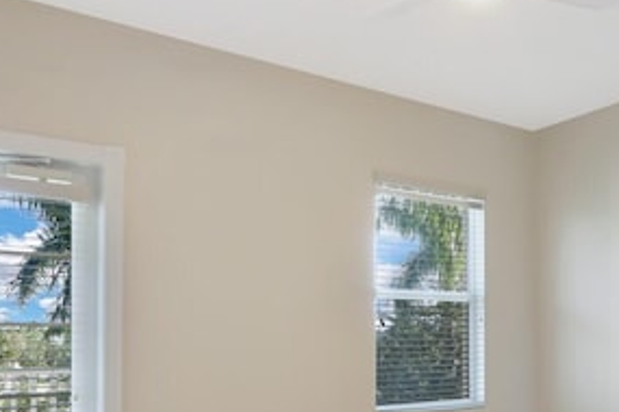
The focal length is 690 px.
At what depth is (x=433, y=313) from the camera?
457 cm

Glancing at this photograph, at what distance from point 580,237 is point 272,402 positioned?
2332 mm

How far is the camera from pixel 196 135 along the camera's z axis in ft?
12.9

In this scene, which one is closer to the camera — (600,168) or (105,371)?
(105,371)

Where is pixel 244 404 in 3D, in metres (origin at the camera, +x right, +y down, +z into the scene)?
(-0.34, 1.08, 3.78)

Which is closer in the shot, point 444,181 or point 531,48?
point 531,48

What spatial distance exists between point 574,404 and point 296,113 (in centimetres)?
263

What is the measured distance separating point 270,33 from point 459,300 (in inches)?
83.5

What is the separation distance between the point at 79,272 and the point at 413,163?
2071 mm

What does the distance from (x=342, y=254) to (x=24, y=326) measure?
1.66 m

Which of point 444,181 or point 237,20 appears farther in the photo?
point 444,181

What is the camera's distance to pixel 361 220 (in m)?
4.29

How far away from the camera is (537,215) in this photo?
4.94 meters

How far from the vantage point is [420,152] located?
4.57 m

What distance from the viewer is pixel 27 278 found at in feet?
11.6

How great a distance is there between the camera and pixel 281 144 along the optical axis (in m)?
4.12

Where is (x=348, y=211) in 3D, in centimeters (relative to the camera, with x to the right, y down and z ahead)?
(25, 4, 426)

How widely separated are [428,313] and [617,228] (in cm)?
136

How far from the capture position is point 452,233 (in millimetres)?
4742

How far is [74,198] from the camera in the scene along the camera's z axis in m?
3.66

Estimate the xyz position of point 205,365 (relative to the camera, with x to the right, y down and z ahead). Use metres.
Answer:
(-0.53, 0.84, 3.73)
